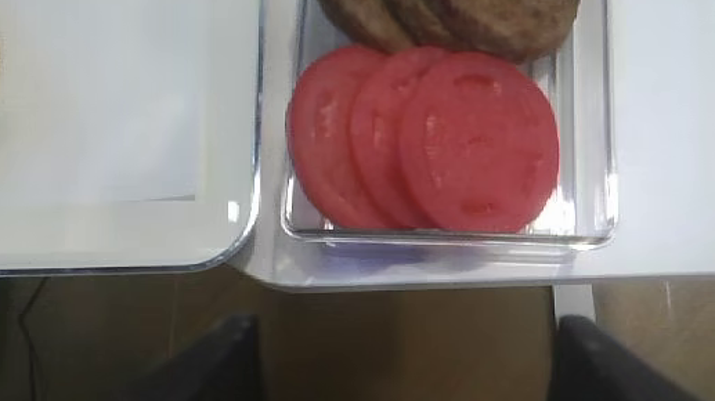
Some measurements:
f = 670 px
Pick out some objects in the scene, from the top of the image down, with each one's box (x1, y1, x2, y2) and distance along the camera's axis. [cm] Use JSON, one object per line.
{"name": "red tomato slice", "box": [288, 46, 396, 230], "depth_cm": 27.6}
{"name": "red tomato slice", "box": [350, 47, 448, 228], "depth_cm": 28.3}
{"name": "red tomato slice", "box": [400, 53, 559, 232], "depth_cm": 29.6}

